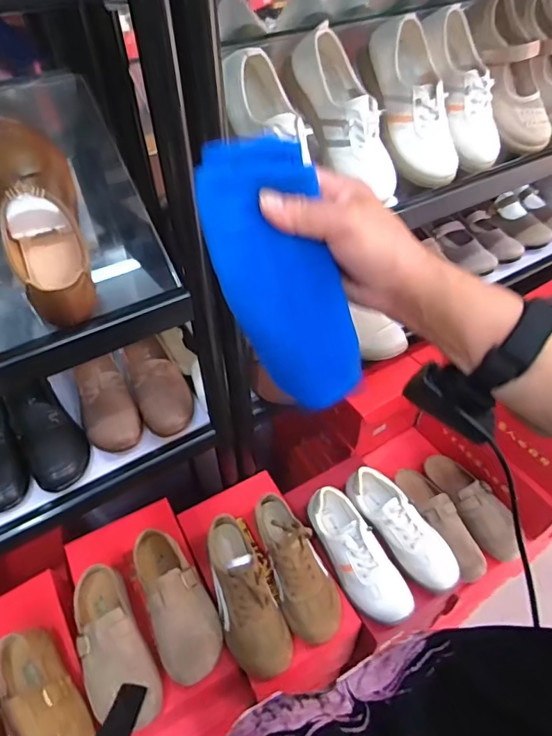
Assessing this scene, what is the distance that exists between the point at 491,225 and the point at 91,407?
898 millimetres

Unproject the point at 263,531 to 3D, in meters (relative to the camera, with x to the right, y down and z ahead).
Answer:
(-0.020, 0.270, 0.784)

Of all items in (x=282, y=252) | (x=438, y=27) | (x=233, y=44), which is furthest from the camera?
(x=233, y=44)

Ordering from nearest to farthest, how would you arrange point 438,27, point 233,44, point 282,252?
point 282,252 < point 438,27 < point 233,44

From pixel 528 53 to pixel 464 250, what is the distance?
369 millimetres

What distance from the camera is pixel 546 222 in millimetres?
1074

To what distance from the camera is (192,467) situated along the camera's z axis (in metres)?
1.247

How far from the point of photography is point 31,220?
1.580 feet

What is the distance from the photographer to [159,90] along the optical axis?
40.4cm

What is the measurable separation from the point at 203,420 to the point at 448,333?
0.502 metres

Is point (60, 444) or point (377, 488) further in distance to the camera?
point (377, 488)

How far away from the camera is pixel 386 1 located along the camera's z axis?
2.744 ft

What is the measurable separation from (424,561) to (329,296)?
0.570 meters

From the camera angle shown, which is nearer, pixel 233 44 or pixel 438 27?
pixel 438 27

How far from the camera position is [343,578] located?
2.441 feet

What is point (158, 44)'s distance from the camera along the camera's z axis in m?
0.376

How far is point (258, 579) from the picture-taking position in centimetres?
68.8

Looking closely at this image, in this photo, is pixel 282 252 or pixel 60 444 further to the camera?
pixel 60 444

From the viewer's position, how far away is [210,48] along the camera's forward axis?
15.81 inches

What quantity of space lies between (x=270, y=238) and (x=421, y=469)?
2.455ft

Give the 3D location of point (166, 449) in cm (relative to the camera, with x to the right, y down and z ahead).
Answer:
(-17.0, 12.6, 73.8)

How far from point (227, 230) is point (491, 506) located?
2.550 feet

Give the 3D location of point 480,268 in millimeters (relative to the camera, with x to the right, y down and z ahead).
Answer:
(431, -209, 1003)
